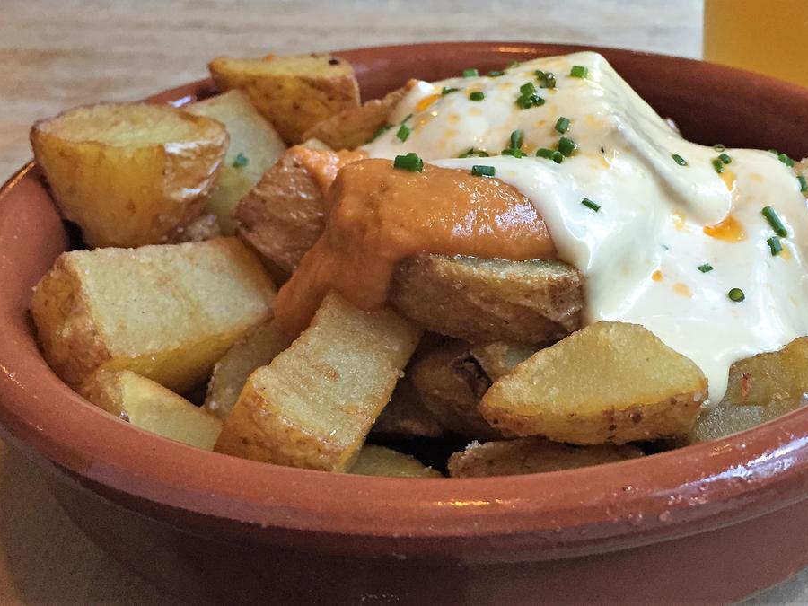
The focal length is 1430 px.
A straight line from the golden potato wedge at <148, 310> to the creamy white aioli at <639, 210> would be 7.9 cm long.
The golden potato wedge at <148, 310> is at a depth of 22.4 cm.
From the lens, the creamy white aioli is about 22.6 cm away.
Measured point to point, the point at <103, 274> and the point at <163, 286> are 0.9 cm apart.
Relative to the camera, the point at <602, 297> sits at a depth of 21.8 cm.
